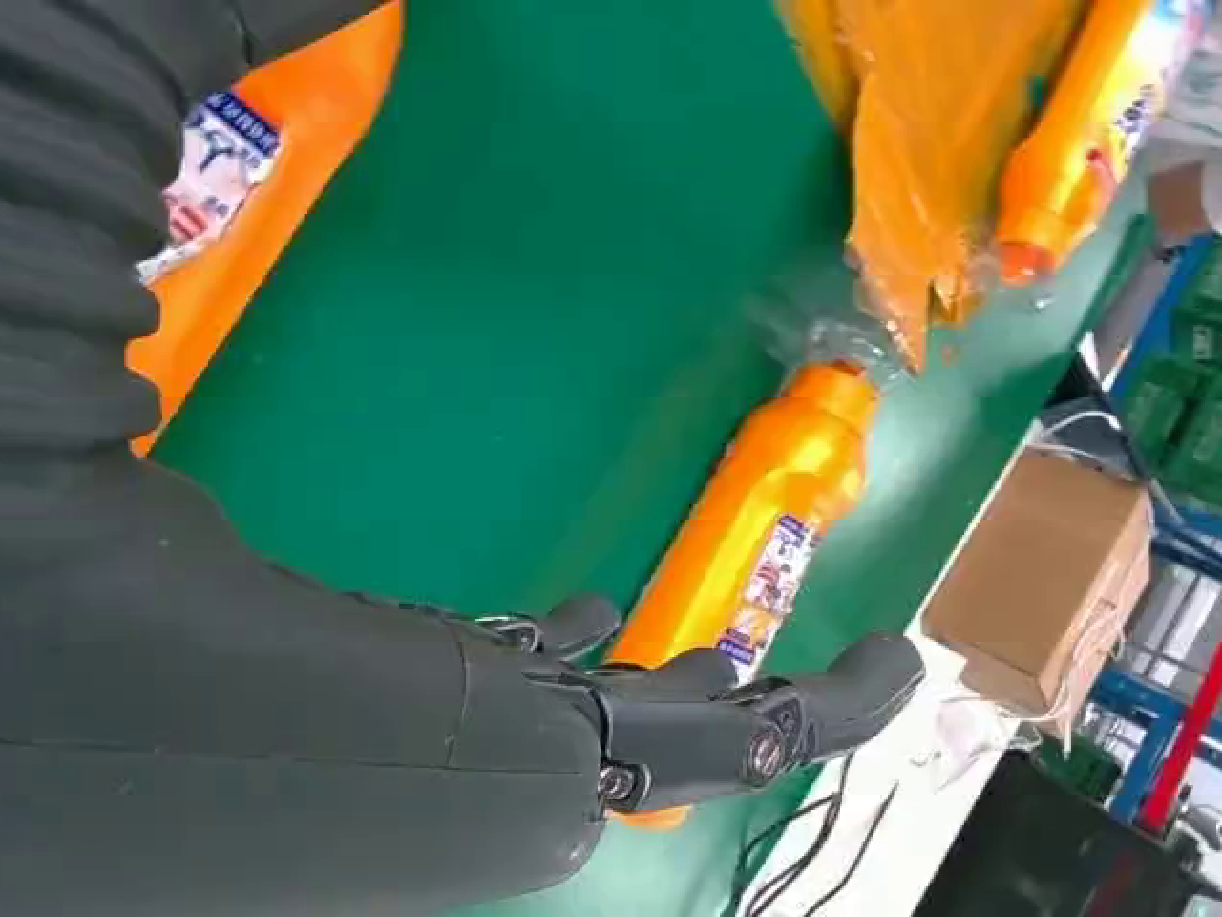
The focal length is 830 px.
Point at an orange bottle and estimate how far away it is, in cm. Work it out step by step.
Pixel: (789, 476)
Edges: (702, 495), (808, 558)
Apparent size = sqrt((808 - 702)^2 + (558 - 495)^2) = 123 px
Actual size ≈ 6.8 cm
Depth = focal length * actual size / apparent size = 830 * 6.8 / 123 = 45.9 cm
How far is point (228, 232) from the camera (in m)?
0.210
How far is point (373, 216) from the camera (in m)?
0.285
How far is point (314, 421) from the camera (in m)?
0.297
